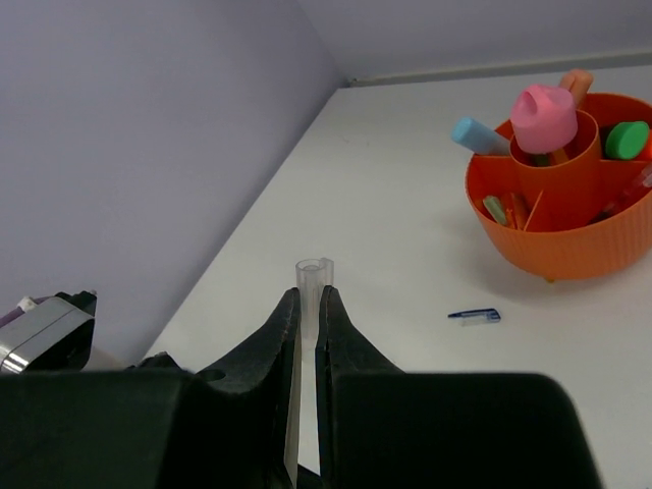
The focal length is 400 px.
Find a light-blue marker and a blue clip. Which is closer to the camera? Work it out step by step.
Light-blue marker: at (472, 134), depth ≈ 34.8 cm
Blue clip: at (485, 315), depth ≈ 38.4 cm
Comparison: 34.8 < 38.4
Answer: light-blue marker
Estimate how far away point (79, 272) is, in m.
0.607
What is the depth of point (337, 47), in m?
0.776
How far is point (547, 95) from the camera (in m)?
0.285
